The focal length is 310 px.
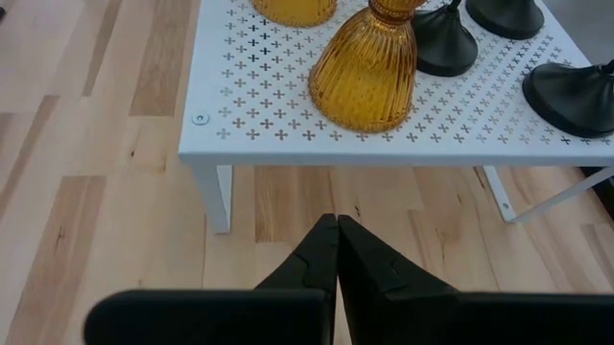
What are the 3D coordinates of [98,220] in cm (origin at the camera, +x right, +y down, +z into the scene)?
(-18.5, 4.0, 27.2)

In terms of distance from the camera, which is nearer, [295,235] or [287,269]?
[287,269]

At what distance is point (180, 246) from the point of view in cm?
27.2

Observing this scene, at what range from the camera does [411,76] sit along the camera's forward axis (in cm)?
17.7

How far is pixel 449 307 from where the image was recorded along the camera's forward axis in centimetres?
3.6

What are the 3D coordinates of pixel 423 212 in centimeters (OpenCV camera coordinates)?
(11.9, 3.9, 32.5)

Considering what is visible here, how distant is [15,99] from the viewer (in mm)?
322

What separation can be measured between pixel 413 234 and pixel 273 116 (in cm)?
20.0

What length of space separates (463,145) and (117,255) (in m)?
0.280

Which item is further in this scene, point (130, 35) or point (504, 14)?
point (130, 35)

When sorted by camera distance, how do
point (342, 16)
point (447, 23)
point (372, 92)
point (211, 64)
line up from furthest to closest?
1. point (342, 16)
2. point (447, 23)
3. point (211, 64)
4. point (372, 92)

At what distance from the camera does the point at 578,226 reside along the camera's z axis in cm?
34.5

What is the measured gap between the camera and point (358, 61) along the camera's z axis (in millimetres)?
168

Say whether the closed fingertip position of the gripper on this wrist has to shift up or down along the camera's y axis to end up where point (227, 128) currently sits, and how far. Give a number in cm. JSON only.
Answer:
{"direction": "up", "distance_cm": 4.5}

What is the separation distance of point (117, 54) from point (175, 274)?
11.13 inches

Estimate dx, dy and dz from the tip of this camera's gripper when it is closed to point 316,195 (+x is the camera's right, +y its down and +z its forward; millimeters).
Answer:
(-3, 2, 208)

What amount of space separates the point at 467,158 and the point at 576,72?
111mm

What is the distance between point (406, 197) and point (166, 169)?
24.7cm

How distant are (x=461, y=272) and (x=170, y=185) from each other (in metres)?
0.291

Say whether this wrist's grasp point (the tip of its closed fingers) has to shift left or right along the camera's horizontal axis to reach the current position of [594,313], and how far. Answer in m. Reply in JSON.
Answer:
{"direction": "right", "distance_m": 0.022}

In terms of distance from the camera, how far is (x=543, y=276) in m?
0.308

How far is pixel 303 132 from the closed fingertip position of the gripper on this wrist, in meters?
0.086

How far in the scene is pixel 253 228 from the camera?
0.290 meters

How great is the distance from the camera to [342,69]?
0.568 feet

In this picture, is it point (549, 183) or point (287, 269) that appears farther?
point (549, 183)

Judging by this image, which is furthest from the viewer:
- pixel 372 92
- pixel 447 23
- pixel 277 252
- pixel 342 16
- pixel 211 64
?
pixel 277 252

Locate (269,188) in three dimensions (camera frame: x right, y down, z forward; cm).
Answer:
(-4.0, 1.3, 31.3)
